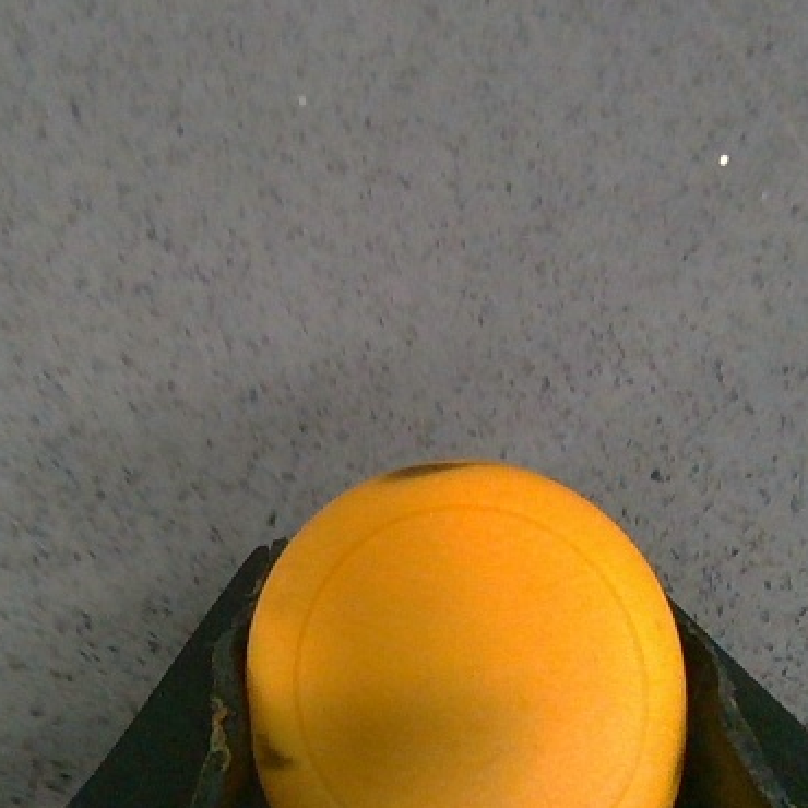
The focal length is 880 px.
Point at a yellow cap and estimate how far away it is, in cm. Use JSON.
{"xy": [466, 684], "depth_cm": 7.2}
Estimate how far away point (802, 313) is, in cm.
25.5
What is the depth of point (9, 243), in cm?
22.6
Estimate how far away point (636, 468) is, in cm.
22.2
